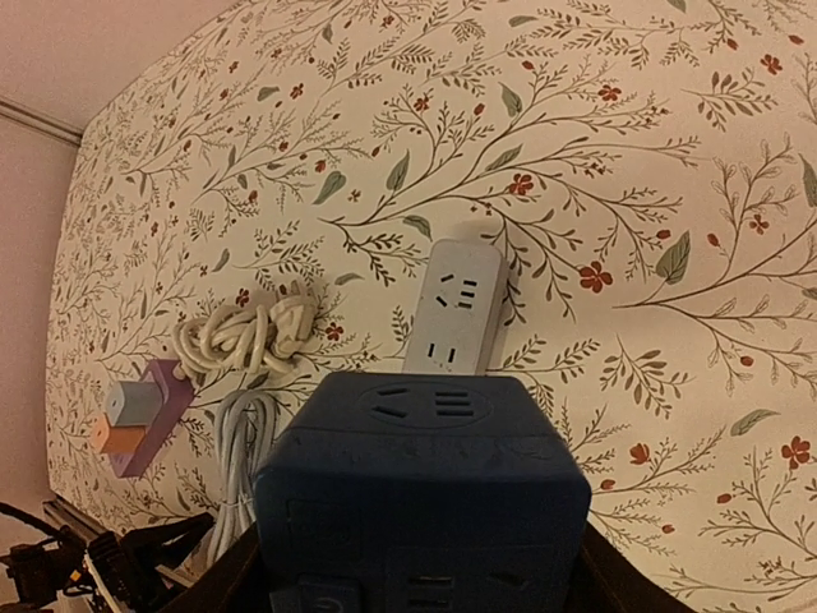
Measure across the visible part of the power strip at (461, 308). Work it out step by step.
Real span ≈ 4.8 cm
Edges: (419, 299), (500, 317)
Apparent span = √((500 − 419)² + (317 − 299)²) = 83 px
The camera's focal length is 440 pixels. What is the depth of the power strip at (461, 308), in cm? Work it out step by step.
Depth = focal length × real span ÷ apparent span = 440 × 4.8 ÷ 83 = 25.4 cm
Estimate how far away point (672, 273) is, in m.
0.22
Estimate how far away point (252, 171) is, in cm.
38.0
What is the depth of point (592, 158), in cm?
24.6
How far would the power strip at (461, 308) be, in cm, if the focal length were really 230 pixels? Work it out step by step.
Depth = focal length × real span ÷ apparent span = 230 × 4.8 ÷ 83 = 13.3 cm
